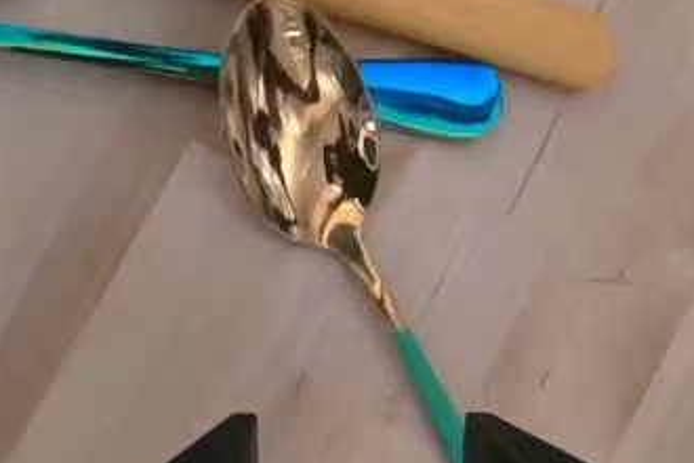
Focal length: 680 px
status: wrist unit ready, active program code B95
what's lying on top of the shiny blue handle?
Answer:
the bowl of a gold spoon is lying across the top of it.
by how far is the crossing blue-handled spoon @ (x=434, y=89) above or below the gripper axis in the wrist cam image
(in metres)
Answer:
In end-effector coordinates, the vertical delta from the gripper's pointing axis to the crossing blue-handled spoon @ (x=434, y=89) is 0.054 m up.
By how much, and which way, is the crossing blue-handled spoon @ (x=434, y=89) off to the side of the gripper, in metres?
Answer:
Laterally, the crossing blue-handled spoon @ (x=434, y=89) lies away from the gripper tips by 0.021 m right.
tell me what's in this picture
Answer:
a gold spoon with a green handle rests across a shiny blue utensil on a pale wood-look surface, with a tan rounded handle at the top and two dark gripper tips at the bottom.
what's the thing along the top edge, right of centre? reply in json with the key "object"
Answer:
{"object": "tan wooden-looking handle with a rounded end"}
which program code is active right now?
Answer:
the active program code is B95.
What is the depth gap between the gripper fingertips and the crossing blue-handled spoon @ (x=434, y=89), along the approach direction only, in metres?
Answer:
The axial distance from the jaws to the crossing blue-handled spoon @ (x=434, y=89) is 0.075 m.
